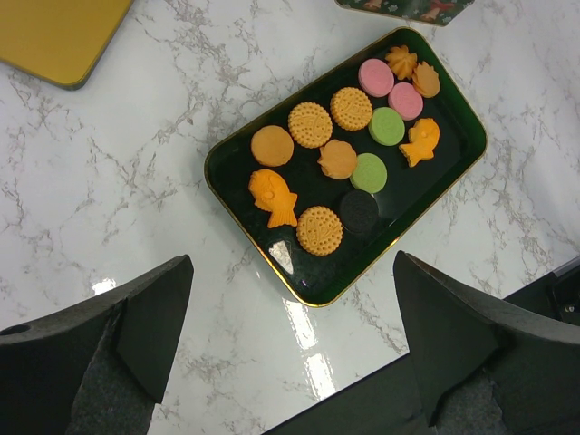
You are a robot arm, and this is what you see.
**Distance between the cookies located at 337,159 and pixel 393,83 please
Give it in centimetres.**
13.5

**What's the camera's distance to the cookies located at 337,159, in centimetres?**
36.1

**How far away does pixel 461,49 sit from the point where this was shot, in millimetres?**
469

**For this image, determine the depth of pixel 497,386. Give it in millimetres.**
73

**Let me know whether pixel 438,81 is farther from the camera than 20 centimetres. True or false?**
true

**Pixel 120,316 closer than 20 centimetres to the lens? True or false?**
true

